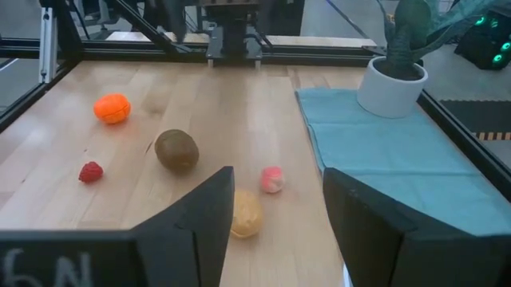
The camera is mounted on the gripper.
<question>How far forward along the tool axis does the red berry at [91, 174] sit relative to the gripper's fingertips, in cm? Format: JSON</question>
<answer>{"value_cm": 19.3}</answer>
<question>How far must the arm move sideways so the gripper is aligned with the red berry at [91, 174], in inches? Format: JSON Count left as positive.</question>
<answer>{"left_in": 8.5}</answer>
